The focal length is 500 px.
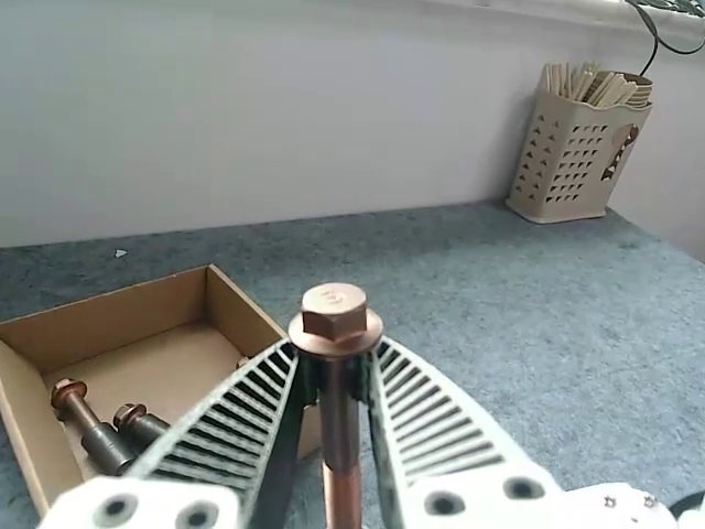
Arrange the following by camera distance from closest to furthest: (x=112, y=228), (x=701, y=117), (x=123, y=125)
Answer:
(x=123, y=125) < (x=112, y=228) < (x=701, y=117)

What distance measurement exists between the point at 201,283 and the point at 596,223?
1.800 feet

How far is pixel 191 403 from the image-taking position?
324 mm

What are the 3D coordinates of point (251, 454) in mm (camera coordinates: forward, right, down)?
(88, -18, 34)

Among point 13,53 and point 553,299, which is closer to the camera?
point 13,53

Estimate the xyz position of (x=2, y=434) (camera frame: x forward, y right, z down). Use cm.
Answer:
(28.8, -20.3, 9.9)

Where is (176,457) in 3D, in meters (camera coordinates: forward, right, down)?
(0.086, -0.030, 0.033)

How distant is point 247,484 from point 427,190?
57.2 centimetres

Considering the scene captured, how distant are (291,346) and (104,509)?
0.055 m

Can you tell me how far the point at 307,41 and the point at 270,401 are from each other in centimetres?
42.6

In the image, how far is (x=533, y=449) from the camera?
337 mm

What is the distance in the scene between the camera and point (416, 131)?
569 mm

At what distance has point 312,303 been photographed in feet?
0.386

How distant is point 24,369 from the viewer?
11.61 inches

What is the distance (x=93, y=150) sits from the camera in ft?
1.403

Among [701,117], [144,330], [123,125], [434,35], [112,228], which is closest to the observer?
[144,330]

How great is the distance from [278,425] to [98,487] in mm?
32

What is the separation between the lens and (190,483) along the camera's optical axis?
0.079 metres

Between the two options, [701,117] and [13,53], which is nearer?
[13,53]

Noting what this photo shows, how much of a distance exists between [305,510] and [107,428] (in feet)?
0.399

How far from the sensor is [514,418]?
35.9 cm

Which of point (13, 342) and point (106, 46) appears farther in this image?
point (106, 46)

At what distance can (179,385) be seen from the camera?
33.6cm
